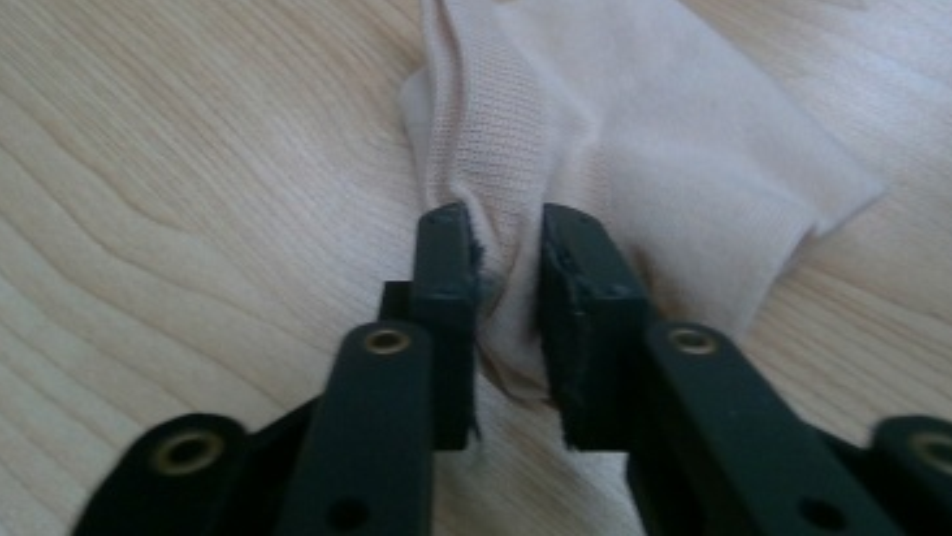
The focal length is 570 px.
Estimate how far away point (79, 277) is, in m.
0.11
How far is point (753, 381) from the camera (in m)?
0.06
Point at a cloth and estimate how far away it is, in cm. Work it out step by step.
Position in the image: (583, 102)
Edge pixels: (424, 205), (781, 92)
Apparent size = sqrt((781 - 424)^2 + (205 - 92)^2) = 374 px
Real size: about 7.1 cm
Distance from the camera = focal length * real size / apparent size = 570 * 7.1 / 374 = 10.8 cm
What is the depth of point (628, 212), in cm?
9.4
